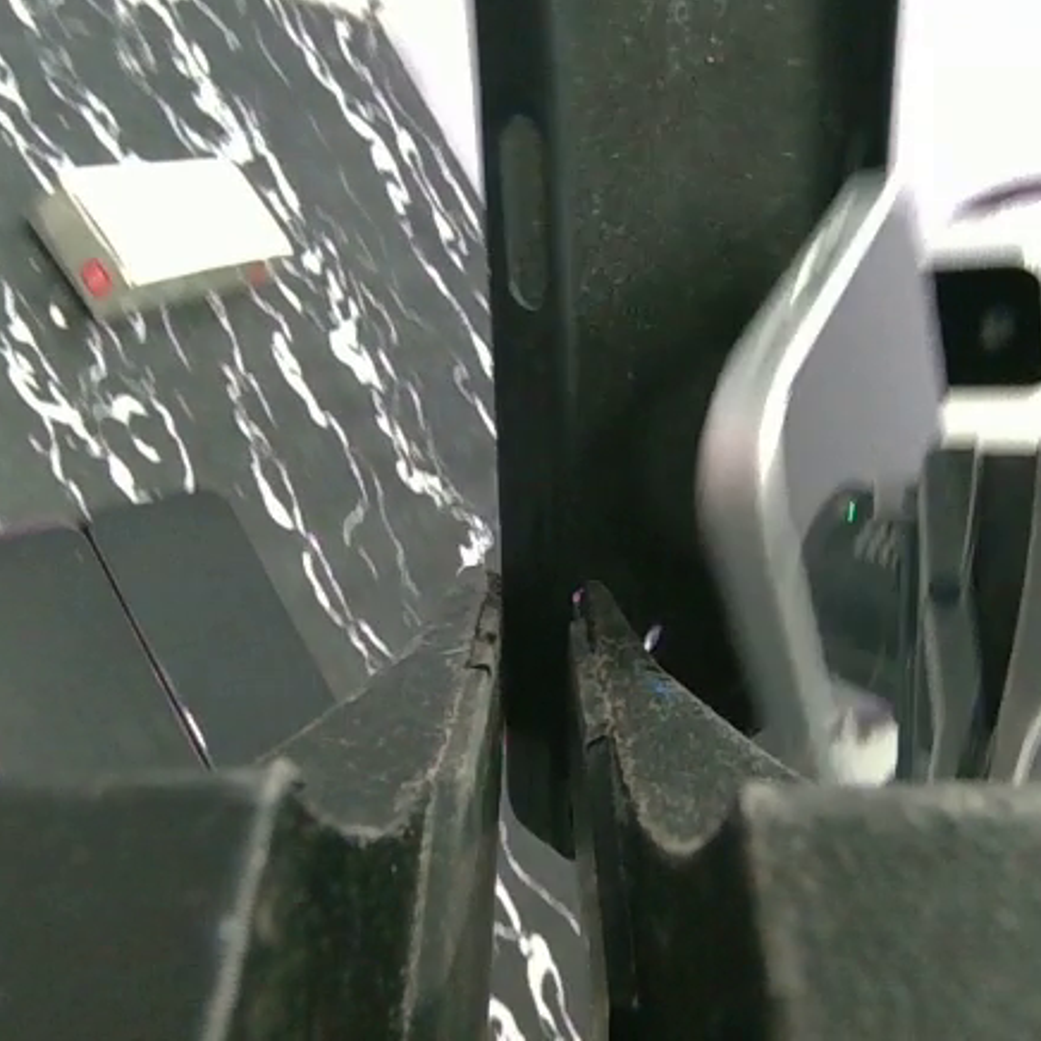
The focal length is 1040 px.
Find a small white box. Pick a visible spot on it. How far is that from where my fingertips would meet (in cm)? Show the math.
Where the fingertips would meet: at (535, 601), depth ~ 14.9 cm
Small white box: at (156, 230), depth ~ 45.6 cm
Forward = object depth - fingertip depth = 45.6 - 14.9 = 30.7 cm
Right of the fingertips ~ -17.3 cm
Down from the fingertips ~ -12.7 cm
Distance = sqrt(forward**2 + right**2 + down**2) = sqrt(30.7**2 + (-17.3)**2 + (-12.7)**2) = 37.5 cm
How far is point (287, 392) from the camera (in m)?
0.521
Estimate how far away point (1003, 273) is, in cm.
24.8
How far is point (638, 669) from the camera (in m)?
0.106
